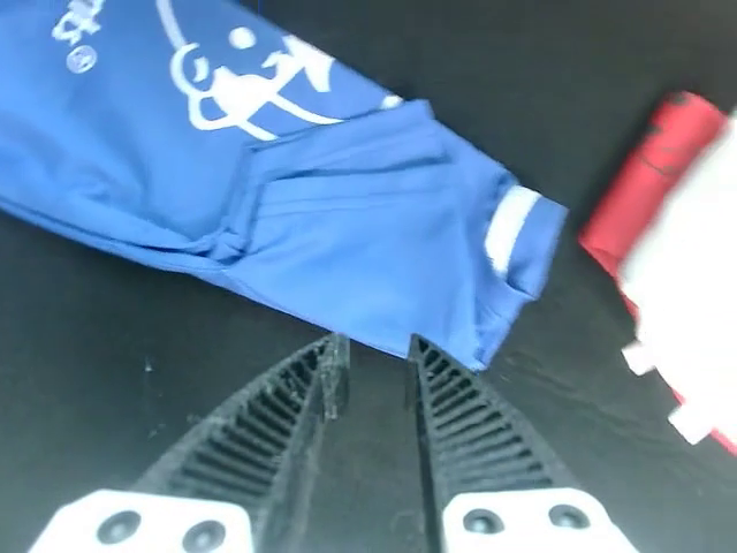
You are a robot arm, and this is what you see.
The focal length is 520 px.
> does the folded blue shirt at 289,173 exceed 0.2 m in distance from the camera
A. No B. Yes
B
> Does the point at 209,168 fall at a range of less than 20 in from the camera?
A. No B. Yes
B
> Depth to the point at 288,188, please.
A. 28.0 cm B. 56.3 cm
A
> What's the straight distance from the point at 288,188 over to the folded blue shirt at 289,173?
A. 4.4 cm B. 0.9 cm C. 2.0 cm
B
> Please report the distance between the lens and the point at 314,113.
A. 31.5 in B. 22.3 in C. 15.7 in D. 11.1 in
D
